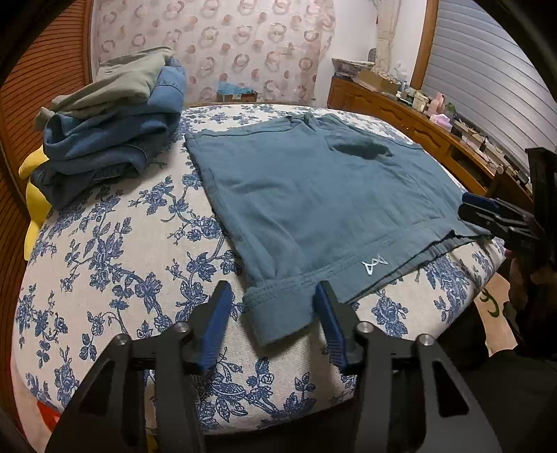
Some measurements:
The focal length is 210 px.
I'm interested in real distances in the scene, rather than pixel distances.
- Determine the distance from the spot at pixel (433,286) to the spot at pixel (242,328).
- It comes to 0.162 m.
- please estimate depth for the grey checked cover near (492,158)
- I can't see the grey checked cover here.
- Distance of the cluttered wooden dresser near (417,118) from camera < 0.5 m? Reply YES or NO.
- NO
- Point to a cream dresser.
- I'd need a view that shows the cream dresser, and this one doesn't.
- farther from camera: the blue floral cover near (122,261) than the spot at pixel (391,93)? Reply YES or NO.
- NO
